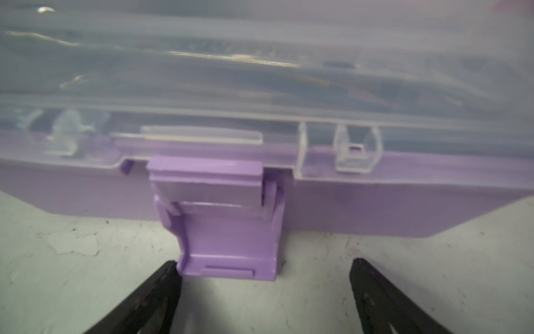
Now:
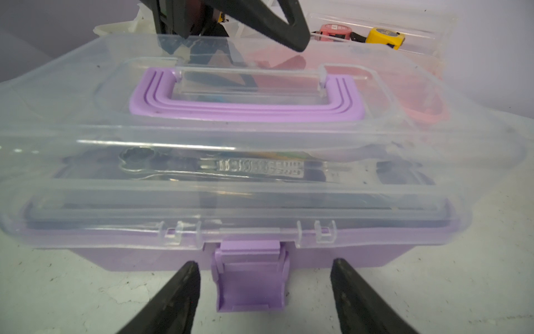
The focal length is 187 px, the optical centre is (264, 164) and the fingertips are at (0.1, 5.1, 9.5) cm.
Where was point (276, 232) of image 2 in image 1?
[256, 143]
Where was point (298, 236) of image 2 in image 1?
[299, 153]
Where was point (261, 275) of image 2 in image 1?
[242, 226]
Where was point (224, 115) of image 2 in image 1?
out of view
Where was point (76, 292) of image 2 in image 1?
[8, 236]
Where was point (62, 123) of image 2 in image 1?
out of view
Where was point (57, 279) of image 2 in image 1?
out of view
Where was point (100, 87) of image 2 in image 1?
out of view
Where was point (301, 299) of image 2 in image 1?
[303, 272]
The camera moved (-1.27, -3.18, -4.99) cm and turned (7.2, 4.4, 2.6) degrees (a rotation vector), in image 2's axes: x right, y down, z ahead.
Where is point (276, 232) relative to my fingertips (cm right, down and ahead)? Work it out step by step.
Same point in image 1: (256, 143)
Lens distortion: small, but non-square pixels can throw off triangulation
Depth ≈ 9.7 cm
Right of the camera ≈ 0.7 cm
Down from the camera ≈ 3.3 cm
From the fingertips = (right, down, depth) - fingertips = (0.7, 3.3, 9.7) - (0.1, 5.1, 9.5) = (0.6, -1.8, 0.2) cm
If I closed now, would that point be between the fingertips? maybe
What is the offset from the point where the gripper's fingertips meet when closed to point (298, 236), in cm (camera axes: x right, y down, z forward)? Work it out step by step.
Same point in image 1: (299, 153)
Lens distortion: small, but non-square pixels can throw off triangulation
Depth ≈ 9.9 cm
Right of the camera ≈ 1.8 cm
Down from the camera ≈ 3.5 cm
From the fingertips = (right, down, depth) - fingertips = (1.8, 3.5, 9.9) - (0.1, 5.1, 9.5) = (1.7, -1.6, 0.4) cm
If I closed now, would that point be between the fingertips? maybe
